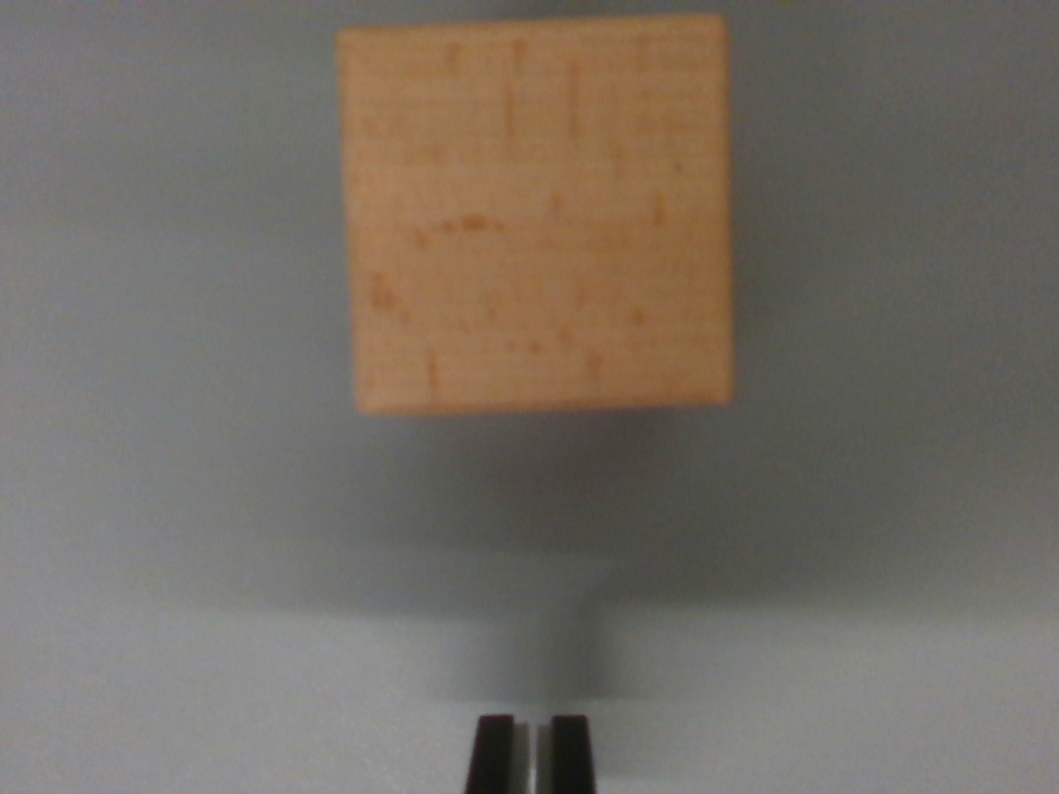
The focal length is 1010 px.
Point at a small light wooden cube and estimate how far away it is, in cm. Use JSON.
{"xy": [535, 166], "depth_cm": 11.4}
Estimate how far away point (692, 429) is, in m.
0.159
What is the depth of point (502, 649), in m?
0.161
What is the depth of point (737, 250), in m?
0.158
